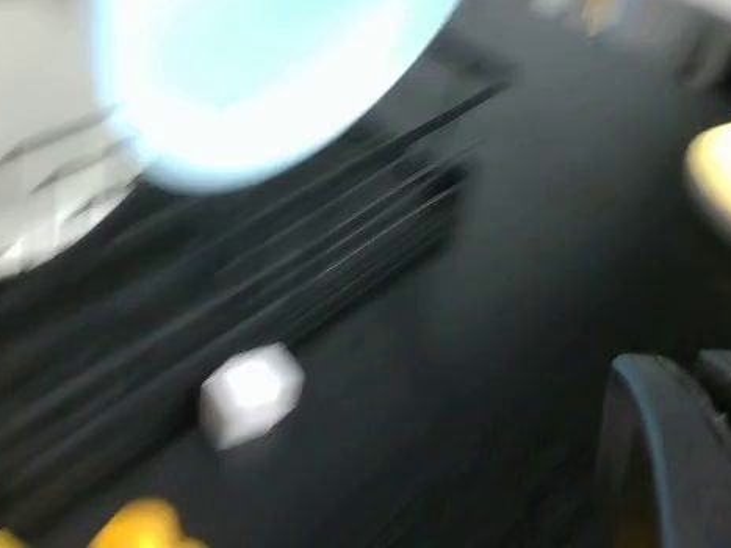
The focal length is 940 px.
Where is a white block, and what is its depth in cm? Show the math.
Pixel: (254, 390)
Edges: (203, 429), (295, 360)
Apparent size = √((295 - 203)² + (429 - 360)²) = 115 px
Actual size ≈ 6.7 cm
Depth = focal length · actual size / apparent size = 940 · 6.7 / 115 = 54.8 cm
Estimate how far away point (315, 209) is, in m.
0.65
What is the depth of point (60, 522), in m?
0.45
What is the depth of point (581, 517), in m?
0.50
